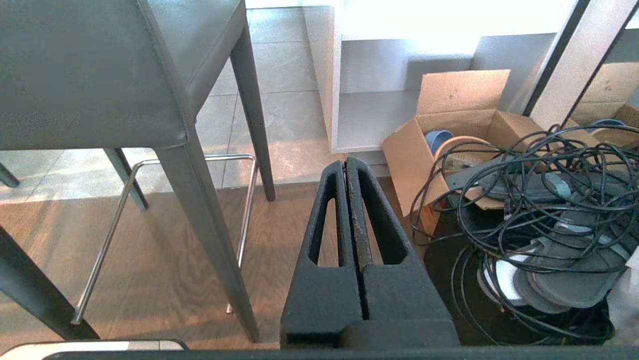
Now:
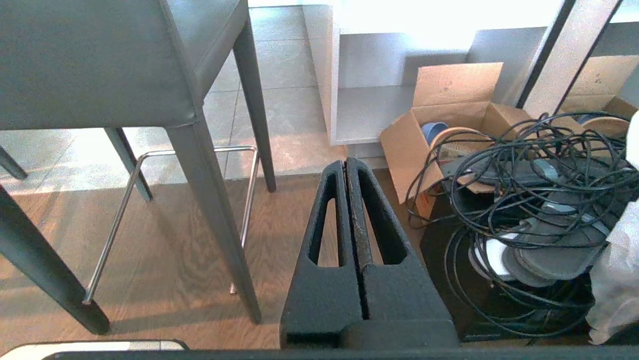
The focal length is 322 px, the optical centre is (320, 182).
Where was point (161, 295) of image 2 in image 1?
[155, 311]
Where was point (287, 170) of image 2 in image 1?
[287, 178]
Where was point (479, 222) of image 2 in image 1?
[488, 241]
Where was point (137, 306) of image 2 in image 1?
[130, 323]
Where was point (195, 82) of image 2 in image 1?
[187, 100]
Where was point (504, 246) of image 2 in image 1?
[515, 269]
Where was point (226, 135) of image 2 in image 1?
[225, 141]
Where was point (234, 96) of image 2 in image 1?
[233, 101]
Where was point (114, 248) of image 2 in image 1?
[108, 261]
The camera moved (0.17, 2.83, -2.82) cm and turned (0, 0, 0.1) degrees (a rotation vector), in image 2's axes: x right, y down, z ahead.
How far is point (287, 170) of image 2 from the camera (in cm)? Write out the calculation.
Match in image 1: (287, 178)
Lens distortion: small
Without the rotation = (287, 178) rotated by (0, 0, -0.1) degrees = (287, 178)
Parallax in y = 178 - 170 = 8 px, too small to triangulate
Estimated depth ≈ 105.9 cm
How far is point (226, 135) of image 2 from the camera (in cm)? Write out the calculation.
Match in image 1: (225, 141)
Lens distortion: small
Without the rotation = (225, 141) rotated by (0, 0, -0.1) degrees = (225, 141)
Parallax in y = 141 - 135 = 6 px, too small to triangulate
Estimated depth ≈ 120.2 cm
